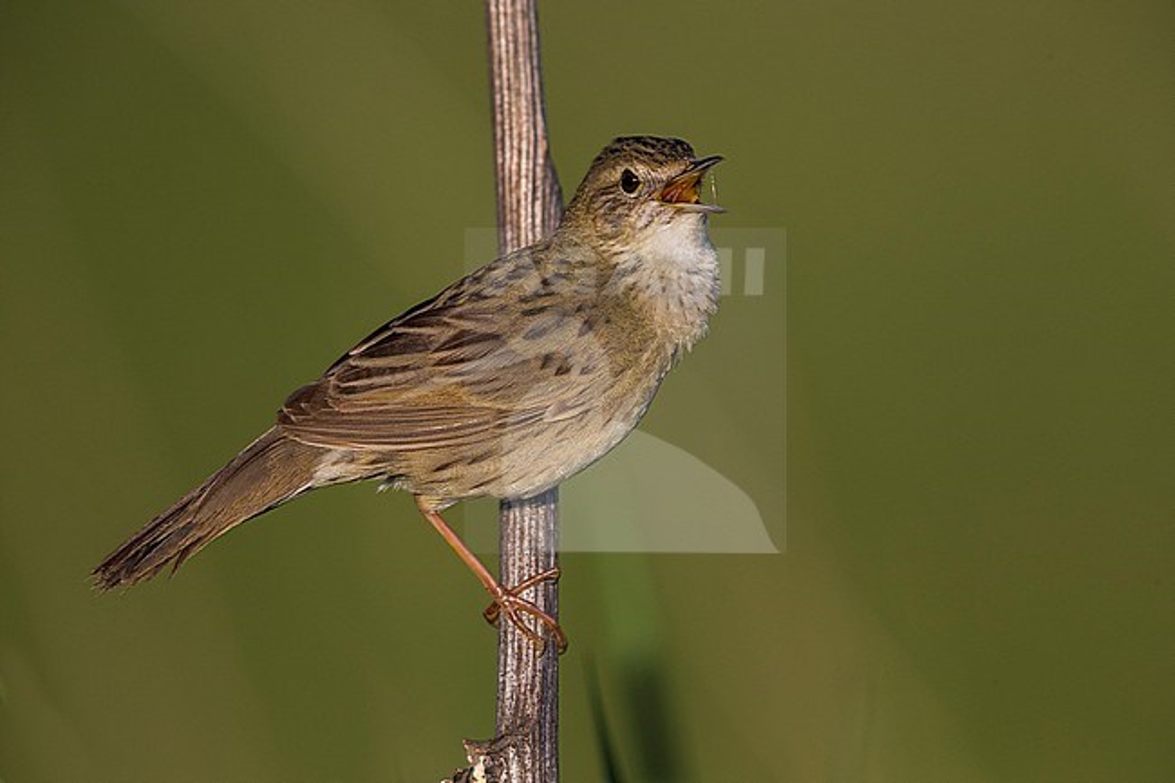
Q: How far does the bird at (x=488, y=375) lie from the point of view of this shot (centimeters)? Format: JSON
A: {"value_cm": 38}
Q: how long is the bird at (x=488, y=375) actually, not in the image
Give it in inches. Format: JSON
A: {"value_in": 5}
